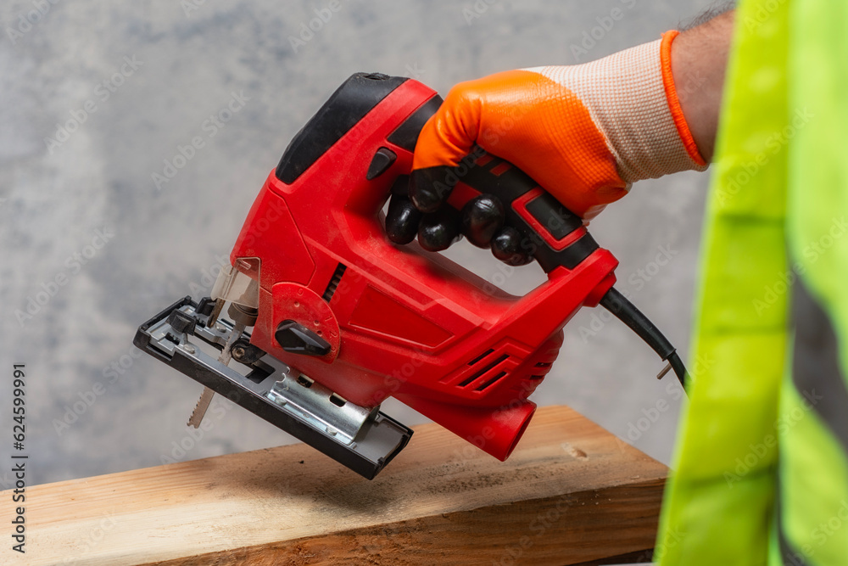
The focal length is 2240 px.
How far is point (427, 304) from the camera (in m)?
1.19
